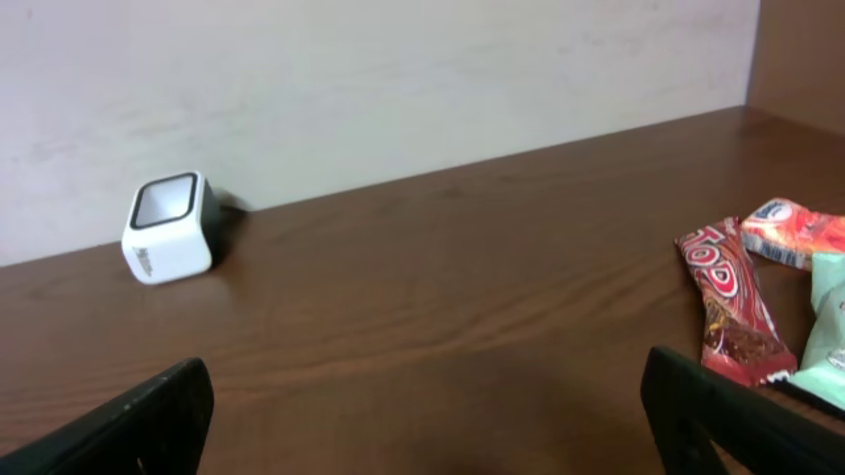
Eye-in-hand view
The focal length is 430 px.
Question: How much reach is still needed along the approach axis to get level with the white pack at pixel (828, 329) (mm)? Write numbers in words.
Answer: One hundred twenty-nine millimetres.

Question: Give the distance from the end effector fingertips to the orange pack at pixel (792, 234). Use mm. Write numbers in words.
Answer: Three hundred seventy-six millimetres.

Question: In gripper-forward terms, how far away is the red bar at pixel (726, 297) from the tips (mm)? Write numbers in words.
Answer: One hundred seventy-four millimetres.

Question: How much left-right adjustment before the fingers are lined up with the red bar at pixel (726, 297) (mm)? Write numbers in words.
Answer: Two hundred seven millimetres right.

